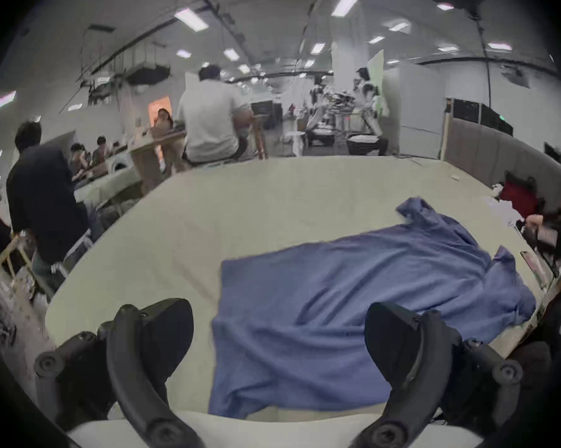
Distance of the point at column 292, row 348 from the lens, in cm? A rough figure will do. 21 cm
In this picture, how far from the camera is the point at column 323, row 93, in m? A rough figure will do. 2.85 m
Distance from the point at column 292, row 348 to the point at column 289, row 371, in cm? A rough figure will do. 3 cm
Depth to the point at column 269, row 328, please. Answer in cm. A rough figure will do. 24 cm
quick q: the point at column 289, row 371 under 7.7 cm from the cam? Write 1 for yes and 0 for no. 0
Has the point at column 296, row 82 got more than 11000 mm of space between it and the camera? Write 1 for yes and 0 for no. 0
